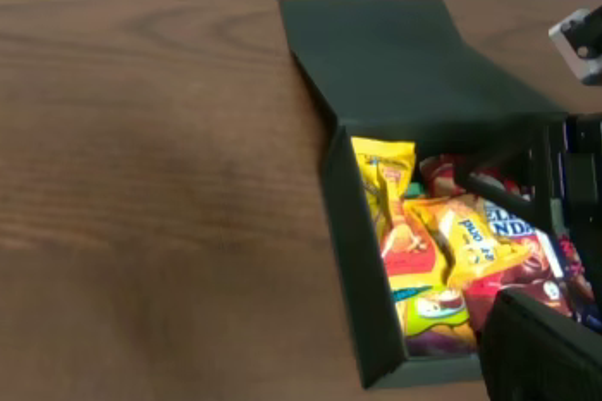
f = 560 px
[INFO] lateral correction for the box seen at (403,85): right
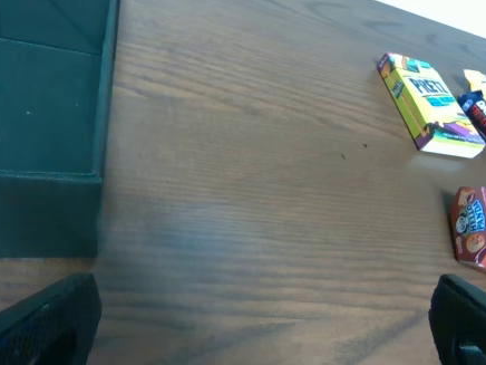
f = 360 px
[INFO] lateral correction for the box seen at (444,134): right
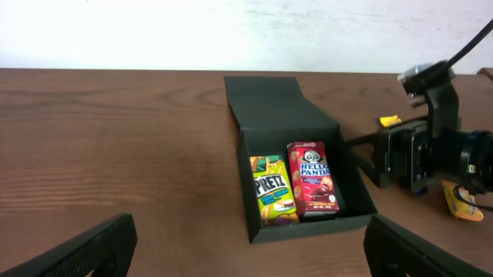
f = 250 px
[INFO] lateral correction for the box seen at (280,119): right
